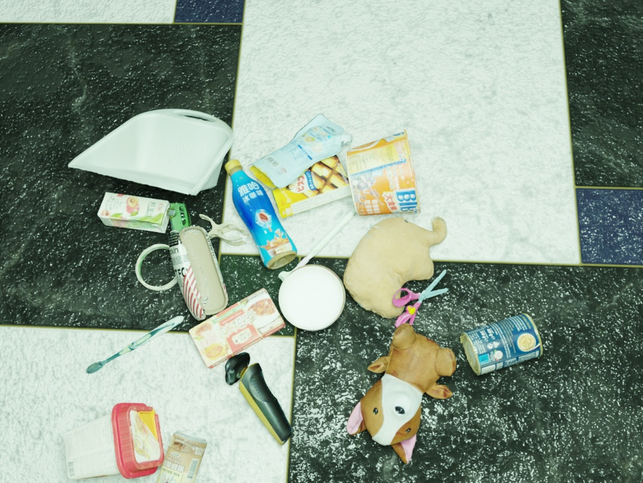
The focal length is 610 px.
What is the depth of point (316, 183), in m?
1.116
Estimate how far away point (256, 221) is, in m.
1.090
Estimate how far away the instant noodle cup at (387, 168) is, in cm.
109.0
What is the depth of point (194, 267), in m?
1.045
